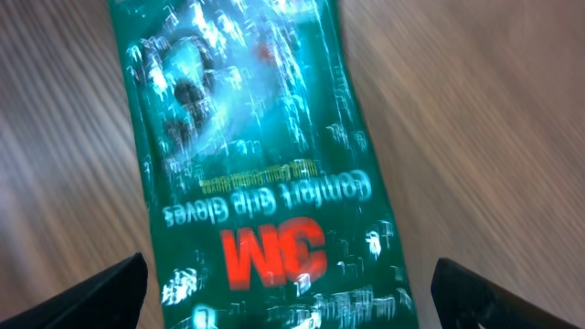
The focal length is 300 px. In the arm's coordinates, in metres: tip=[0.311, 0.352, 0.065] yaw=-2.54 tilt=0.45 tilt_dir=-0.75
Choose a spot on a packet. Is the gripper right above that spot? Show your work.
Packet: at (277, 240)
Going straight down, the gripper lands at: (302, 230)
Gap right in the image ≈ -0.013 m
Gap up in the image ≈ -0.005 m
Image right, in the arm's axes = (cos(yaw), sin(yaw)) = (cos(-2.54), sin(-2.54)) = (-0.824, -0.566)
Image up, in the arm's axes = (-sin(yaw), cos(yaw)) = (0.566, -0.824)
Move = gap right × image right + gap up × image up = -0.013 × (-0.824, -0.566) + (-0.005) × (0.566, -0.824) = (0.008, 0.011) m
Target = tip + move = (0.311, 0.352) + (0.008, 0.011) = (0.319, 0.363) m
Length of the move = √(0.008² + 0.011²) = 0.014 m
Lined up (within 0.02 m)? 0.014 < 0.02, so yes
